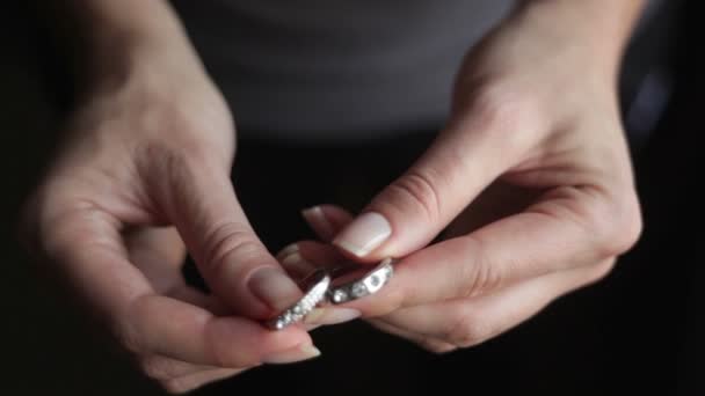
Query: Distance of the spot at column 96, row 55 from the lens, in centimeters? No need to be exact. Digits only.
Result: 37
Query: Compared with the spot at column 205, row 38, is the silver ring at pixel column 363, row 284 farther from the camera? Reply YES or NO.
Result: NO
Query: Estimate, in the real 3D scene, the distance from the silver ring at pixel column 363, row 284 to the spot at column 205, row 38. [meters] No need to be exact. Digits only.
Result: 0.15
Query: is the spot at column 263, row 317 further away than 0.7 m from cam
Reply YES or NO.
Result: NO
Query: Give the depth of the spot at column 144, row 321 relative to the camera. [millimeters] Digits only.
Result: 290
